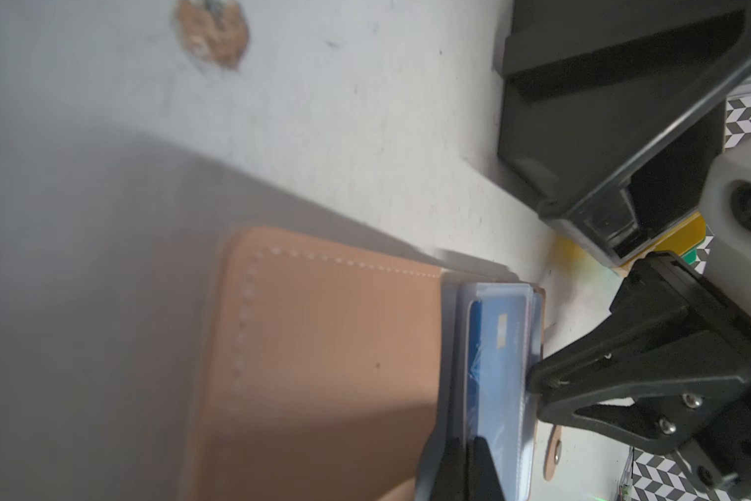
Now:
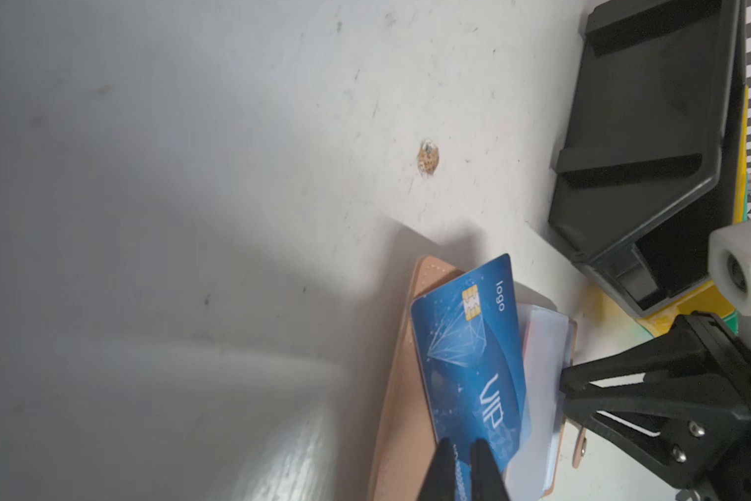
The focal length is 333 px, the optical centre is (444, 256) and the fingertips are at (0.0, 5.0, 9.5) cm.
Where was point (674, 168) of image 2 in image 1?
[692, 46]
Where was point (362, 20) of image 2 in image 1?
out of view
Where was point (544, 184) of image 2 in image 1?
[486, 95]
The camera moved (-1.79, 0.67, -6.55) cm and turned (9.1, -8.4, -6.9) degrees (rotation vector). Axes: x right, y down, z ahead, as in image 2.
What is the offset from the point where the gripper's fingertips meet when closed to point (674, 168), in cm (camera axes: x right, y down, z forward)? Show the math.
Match in image 1: (692, 46)
Lens distortion: small
Corrected for the turn = (692, 46) rotated by (-9.1, 8.4, 6.9) degrees = (775, 126)
Disparity in x = 775 - 674 = 101 px
Pixels from centre = 775 - 444 = 331 px
Depth = (focal length × move right - pixels from centre × move ahead) / disparity = (333 × (-1.79) - 331 × (-6.55)) / 101 = (-596.07 - (-2168.05)) / 101 = 1571.98 / 101 = 15.6 cm
Right of the camera ≈ 10.8 cm
Down from the camera ≈ -3.9 cm
Offset = (right, down, depth) - fingertips = (10.8, -3.9, 15.6) - (0.0, 5.0, 9.5) = (10.8, -8.9, 6.1) cm
Would the fingertips close on that exact spot? no
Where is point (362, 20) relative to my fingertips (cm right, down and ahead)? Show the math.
Match in image 1: out of view, so can't triangulate
Estimated depth ≈ 10.2 cm
Right of the camera ≈ -2.6 cm
Down from the camera ≈ -6.8 cm
Offset = (right, down, depth) - fingertips = (-2.6, -6.8, 10.2) - (0.0, 5.0, 9.5) = (-2.6, -11.8, 0.7) cm
Would the fingertips close on that exact spot? no
